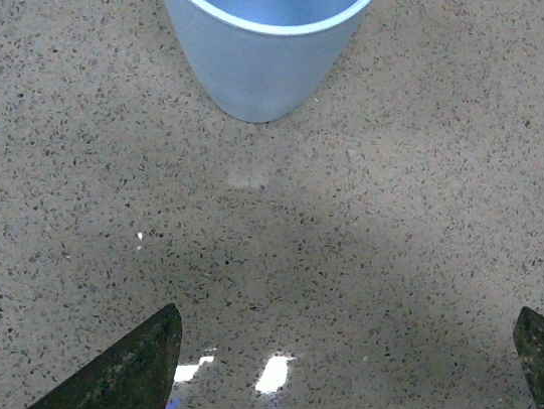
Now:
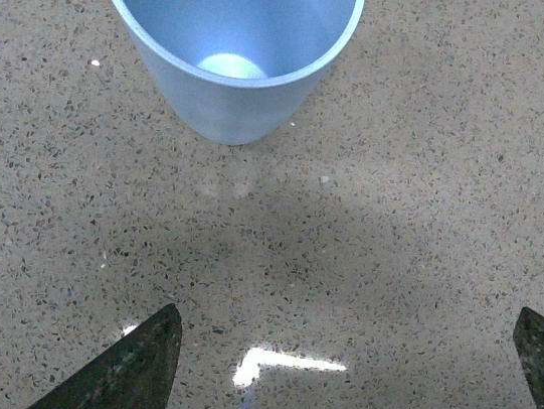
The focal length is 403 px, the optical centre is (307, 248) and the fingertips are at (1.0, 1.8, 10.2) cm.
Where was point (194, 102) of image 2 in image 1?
[220, 61]
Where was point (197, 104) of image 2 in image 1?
[223, 64]
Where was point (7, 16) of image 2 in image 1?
[37, 11]
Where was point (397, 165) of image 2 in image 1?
[423, 135]
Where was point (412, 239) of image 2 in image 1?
[443, 208]
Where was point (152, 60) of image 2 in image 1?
[181, 14]
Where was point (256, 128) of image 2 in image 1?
[284, 94]
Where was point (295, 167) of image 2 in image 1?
[321, 142]
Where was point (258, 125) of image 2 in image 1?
[289, 91]
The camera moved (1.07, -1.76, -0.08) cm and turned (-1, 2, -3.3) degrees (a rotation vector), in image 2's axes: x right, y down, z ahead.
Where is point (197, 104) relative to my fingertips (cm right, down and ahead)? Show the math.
Same point in image 1: (223, 64)
Lens distortion: small
Corrected for the turn = (223, 64) rotated by (1, -2, 3.3) degrees = (219, 49)
Parallax in y = 49 - 104 = -55 px
Pixels from centre = 49 - 248 = -199 px
Depth = (focal length * move down - pixels from centre * move ahead) / parallax = (403 * (-1.76) - (-199) * (-0.08)) / (-55) = (-709.28 - 15.92) / (-55) = -725.2 / (-55) = 13.2 cm
Right of the camera = (x - centre x) * depth / focal length = (197 - 307) * 13.2 / 403 = -3.6 cm
Down from the camera = (y - centre y) * depth / focal length = (104 - 248) * 13.2 / 403 = -4.7 cm
From the fingertips = (right, down, depth) - fingertips = (-3.6, -4.7, 13.2) - (1.0, 1.8, 10.2) = (-4.6, -6.5, 3.0) cm
Between the fingers? no
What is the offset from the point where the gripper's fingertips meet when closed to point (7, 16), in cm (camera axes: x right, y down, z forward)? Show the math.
Same point in image 1: (37, 11)
Lens distortion: small
Corrected for the turn = (37, 11) rotated by (1, -2, 3.3) degrees = (28, -21)
Parallax in y = -21 - 16 = -37 px
Pixels from centre = -21 - 248 = -269 px
Depth = (focal length * move down - pixels from centre * move ahead) / parallax = (403 * (-1.76) - (-269) * (-0.08)) / (-37) = (-709.28 - 21.52) / (-37) = -730.8 / (-37) = 19.8 cm
Right of the camera = (x - centre x) * depth / focal length = (7 - 307) * 19.8 / 403 = -14.7 cm
Down from the camera = (y - centre y) * depth / focal length = (16 - 248) * 19.8 / 403 = -11.4 cm
From the fingertips = (right, down, depth) - fingertips = (-14.7, -11.4, 19.8) - (1.0, 1.8, 10.2) = (-15.7, -13.2, 9.6) cm
Between the fingers? no
